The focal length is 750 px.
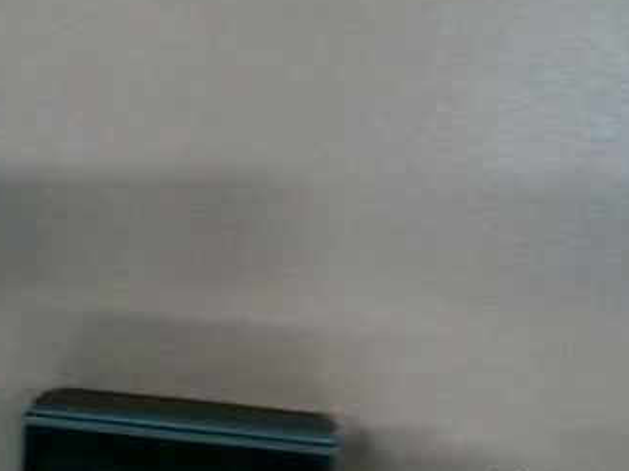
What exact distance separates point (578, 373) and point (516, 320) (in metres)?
0.02

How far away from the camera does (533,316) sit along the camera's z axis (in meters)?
0.18

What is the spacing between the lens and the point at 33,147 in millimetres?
177

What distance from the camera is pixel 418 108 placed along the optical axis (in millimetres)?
174

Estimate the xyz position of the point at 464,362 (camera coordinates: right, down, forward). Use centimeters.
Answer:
(3.6, 3.0, 17.9)

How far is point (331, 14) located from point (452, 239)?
0.196ft

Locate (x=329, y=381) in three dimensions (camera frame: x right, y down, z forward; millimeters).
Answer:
(4, 35, 181)

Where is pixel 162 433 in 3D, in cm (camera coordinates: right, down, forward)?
(-3.4, 4.4, 16.8)

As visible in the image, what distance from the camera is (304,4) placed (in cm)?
17.2

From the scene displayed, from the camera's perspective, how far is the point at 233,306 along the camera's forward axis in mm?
180

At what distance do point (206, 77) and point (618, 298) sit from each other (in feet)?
0.36

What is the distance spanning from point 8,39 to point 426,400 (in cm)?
13.2

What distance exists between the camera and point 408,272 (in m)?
0.18

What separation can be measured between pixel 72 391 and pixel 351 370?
2.68 inches

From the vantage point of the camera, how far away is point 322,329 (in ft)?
0.59

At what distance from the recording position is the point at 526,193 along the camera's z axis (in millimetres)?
175

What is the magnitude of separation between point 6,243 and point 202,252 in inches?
1.87

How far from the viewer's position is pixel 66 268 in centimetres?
18.0
